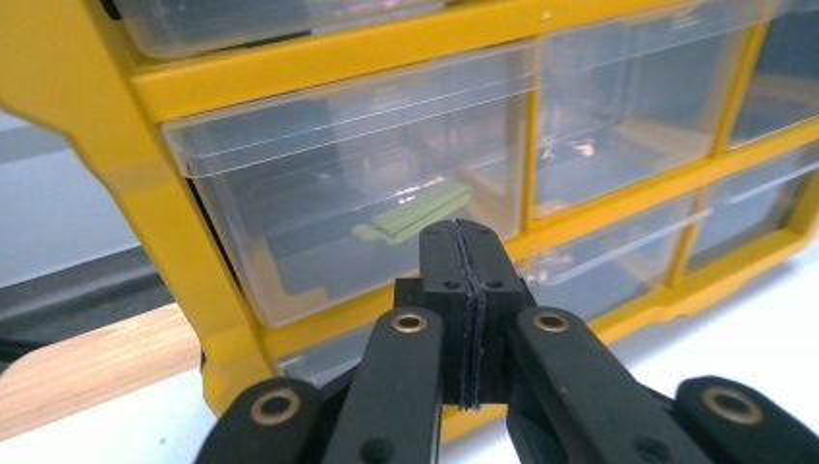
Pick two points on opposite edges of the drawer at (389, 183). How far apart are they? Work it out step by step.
True span ≈ 11.5 cm
Edge pixels: (214, 225), (522, 152)
Span in the image = sqrt((522 - 214)^2 + (225 - 152)^2) = 317 px
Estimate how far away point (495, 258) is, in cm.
9.7
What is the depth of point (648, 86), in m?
0.175
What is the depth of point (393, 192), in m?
0.151
